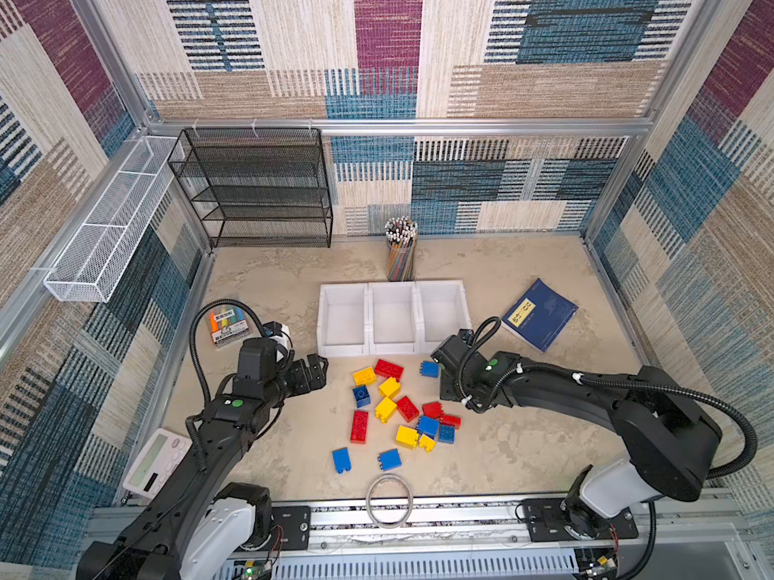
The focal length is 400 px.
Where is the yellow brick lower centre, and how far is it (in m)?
(387, 407), 0.871 m
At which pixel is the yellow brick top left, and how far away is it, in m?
(366, 377), 0.932 m
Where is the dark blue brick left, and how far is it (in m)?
(361, 394), 0.875 m
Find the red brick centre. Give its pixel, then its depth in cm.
(405, 407), 88.4 cm
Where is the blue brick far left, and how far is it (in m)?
(341, 459), 0.818 m
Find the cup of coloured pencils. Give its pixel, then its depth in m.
(402, 232), 0.981 m
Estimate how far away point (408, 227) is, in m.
0.99
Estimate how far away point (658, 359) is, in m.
0.98
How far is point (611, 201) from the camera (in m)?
1.15
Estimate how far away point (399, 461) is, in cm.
82.5
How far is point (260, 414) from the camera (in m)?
0.60
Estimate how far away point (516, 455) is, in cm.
83.1
